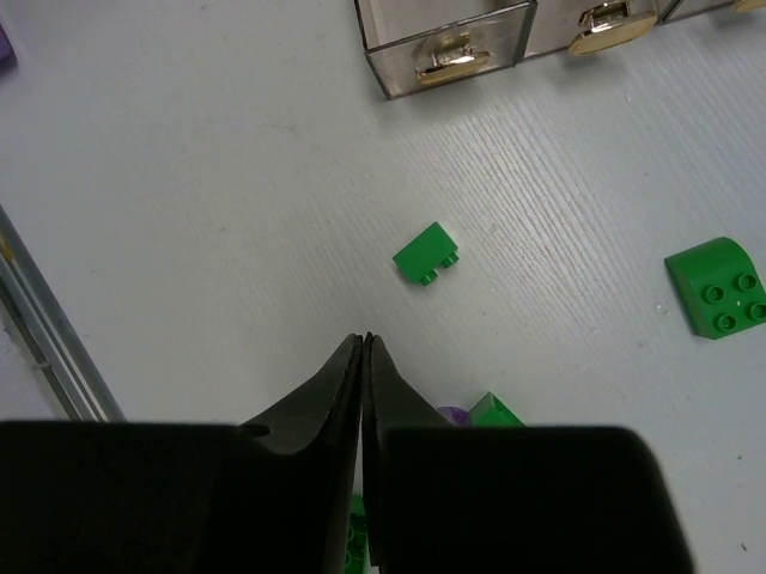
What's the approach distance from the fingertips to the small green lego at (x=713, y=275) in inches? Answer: 3.2 inches
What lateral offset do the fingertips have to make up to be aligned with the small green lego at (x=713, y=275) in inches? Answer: right by 7.1 inches
